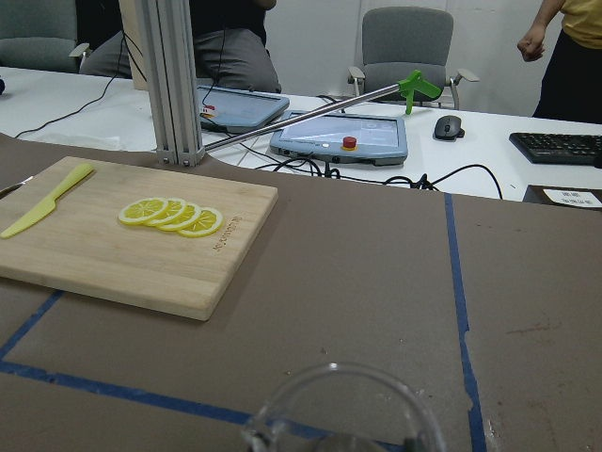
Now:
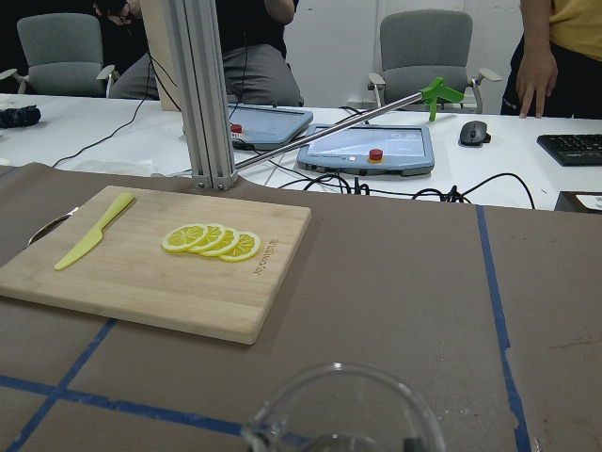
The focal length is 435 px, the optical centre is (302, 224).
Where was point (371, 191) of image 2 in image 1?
[341, 177]
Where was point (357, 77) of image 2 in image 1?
[338, 70]
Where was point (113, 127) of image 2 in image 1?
[81, 103]
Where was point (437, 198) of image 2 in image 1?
[407, 185]
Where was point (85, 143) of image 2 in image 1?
[50, 117]
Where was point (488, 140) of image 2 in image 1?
[462, 135]
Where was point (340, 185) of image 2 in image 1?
[312, 171]
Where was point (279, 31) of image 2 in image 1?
[260, 16]
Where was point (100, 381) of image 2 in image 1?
[39, 354]
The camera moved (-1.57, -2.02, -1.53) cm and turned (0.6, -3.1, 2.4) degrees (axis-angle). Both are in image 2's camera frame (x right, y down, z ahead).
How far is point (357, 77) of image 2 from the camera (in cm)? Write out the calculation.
In image 1: (338, 70)
Lens distortion: small
Corrected for the turn = (338, 70) rotated by (-0.6, 3.1, -2.4) degrees = (355, 72)
Parallax in y = 72 - 77 = -5 px, too small to triangulate
Estimated depth ≈ 244.4 cm
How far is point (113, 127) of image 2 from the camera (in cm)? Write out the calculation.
In image 1: (81, 103)
Lens distortion: small
Corrected for the turn = (81, 103) rotated by (-0.6, 3.1, -2.4) degrees = (106, 120)
Parallax in x = 106 - 113 = -7 px, too small to triangulate
Estimated depth ≈ 124.2 cm
